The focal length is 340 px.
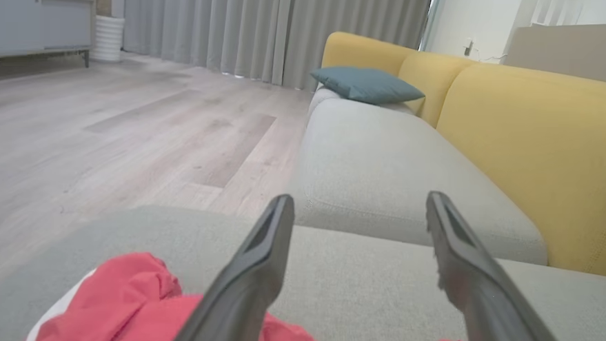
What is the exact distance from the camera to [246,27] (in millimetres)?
3551

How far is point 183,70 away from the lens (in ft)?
11.081

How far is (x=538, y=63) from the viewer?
4.408 feet

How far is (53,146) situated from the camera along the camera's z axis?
4.644 feet

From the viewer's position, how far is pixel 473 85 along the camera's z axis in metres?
1.259

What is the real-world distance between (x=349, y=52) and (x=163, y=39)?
6.715 feet

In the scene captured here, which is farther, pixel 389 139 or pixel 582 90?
pixel 389 139

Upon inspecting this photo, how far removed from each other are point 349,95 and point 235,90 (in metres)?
1.642

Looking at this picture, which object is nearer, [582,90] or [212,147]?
[582,90]

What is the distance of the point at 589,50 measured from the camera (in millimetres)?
1051

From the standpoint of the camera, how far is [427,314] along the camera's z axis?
330mm

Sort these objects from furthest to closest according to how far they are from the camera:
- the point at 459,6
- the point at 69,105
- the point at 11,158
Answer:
1. the point at 459,6
2. the point at 69,105
3. the point at 11,158

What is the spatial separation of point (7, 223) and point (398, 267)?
1.027 m

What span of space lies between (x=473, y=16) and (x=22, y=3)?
8.852 feet

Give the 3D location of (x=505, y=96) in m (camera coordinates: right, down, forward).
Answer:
(0.659, -0.247, 1.016)

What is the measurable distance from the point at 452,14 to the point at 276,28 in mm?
1743

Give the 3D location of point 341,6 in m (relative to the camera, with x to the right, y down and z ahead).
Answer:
(0.393, -1.666, 3.404)

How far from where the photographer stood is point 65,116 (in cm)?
174.3

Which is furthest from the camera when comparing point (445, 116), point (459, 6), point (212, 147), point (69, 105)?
point (459, 6)

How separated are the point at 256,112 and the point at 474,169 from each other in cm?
178.2

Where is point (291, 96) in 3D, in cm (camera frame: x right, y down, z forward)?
(-9.6, -71.7, 331.4)

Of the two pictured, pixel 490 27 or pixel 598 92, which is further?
pixel 490 27

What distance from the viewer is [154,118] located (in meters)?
1.949
